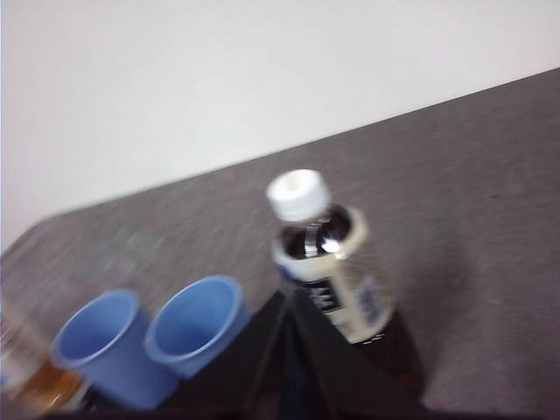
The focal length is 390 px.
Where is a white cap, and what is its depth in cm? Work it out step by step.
Location: (298, 194)
Endpoints: (272, 206), (324, 184)
Span in the image = sqrt((324 - 272)^2 + (206 - 184)^2) = 56 px
Actual span: about 3.3 cm
Depth = focal length * actual span / span in the image = 390 * 3.3 / 56 = 23.0 cm
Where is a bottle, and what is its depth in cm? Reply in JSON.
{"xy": [324, 255], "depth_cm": 22.9}
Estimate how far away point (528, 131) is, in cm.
52.1
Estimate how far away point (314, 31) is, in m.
0.645
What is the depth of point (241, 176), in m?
0.750
